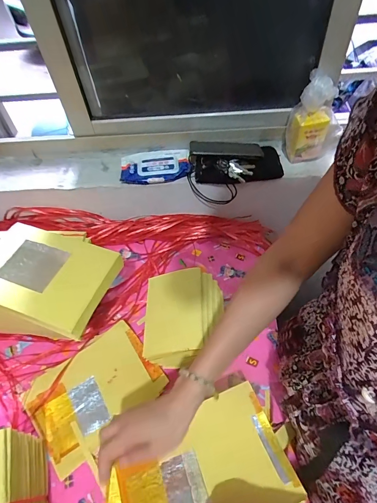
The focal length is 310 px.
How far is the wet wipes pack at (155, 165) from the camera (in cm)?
77.4
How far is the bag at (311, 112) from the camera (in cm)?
68.2
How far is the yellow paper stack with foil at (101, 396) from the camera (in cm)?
59.5
